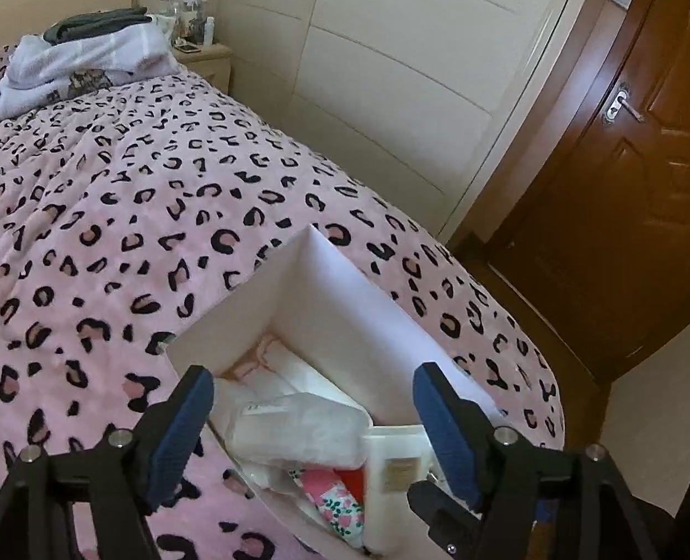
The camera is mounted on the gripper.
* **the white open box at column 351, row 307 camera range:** 0.20 metres
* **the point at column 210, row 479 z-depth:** 0.23 metres
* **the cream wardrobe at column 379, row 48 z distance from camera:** 0.89 metres
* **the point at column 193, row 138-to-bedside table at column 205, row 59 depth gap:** 0.71 metres
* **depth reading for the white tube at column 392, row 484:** 0.18 metres
